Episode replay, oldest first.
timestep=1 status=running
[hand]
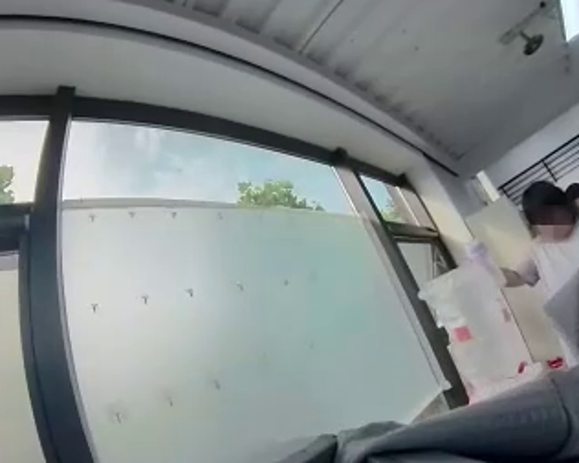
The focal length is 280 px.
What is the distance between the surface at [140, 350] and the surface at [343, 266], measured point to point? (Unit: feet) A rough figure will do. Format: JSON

{"value_ft": 3}

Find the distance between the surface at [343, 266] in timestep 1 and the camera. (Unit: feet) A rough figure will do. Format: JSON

{"value_ft": 5}

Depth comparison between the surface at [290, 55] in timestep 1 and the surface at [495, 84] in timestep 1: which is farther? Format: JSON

{"value": "surface at [495, 84] in timestep 1"}

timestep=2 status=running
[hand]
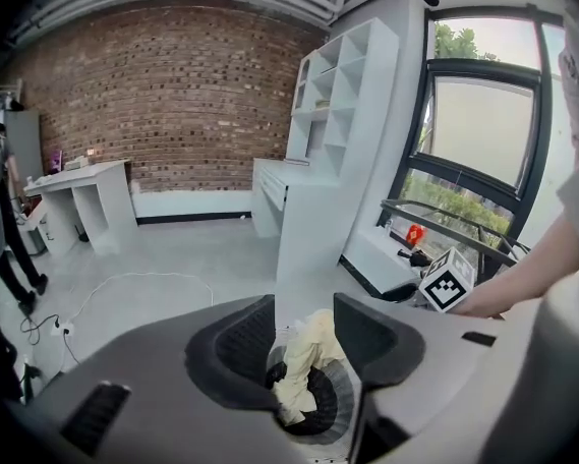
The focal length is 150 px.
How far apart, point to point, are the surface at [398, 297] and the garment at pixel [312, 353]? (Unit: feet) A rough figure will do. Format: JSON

{"value_ft": 1}

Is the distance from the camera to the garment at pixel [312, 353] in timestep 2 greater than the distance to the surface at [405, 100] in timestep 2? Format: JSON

{"value": false}

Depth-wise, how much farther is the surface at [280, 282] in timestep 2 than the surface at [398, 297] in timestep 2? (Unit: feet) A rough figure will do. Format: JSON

{"value_ft": 3}

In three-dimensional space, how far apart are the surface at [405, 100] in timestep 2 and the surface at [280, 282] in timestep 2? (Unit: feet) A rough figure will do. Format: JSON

{"value_ft": 5}

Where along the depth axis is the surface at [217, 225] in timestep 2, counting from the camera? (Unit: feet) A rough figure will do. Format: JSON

{"value_ft": 5}

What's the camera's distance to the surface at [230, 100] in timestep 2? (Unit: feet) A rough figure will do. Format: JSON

{"value_ft": 4}

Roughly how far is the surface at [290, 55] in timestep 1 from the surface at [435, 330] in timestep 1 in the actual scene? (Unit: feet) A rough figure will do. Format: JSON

{"value_ft": 6}

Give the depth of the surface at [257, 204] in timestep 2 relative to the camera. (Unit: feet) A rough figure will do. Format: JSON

{"value_ft": 5}

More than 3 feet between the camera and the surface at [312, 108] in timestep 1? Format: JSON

{"value": true}

